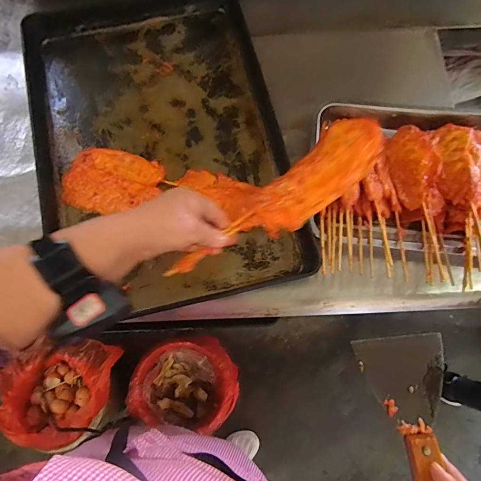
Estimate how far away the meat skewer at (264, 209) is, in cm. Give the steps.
Opposite edges: (181, 274), (353, 119)
True size ≈ 25.4 cm
Size in pixels = √((353 − 181)² + (274 − 119)²) = 232 px
Focal length ≈ 360 px
Depth = focal length × true size / size in pixels = 360 × 25.4 / 232 = 39.4 cm
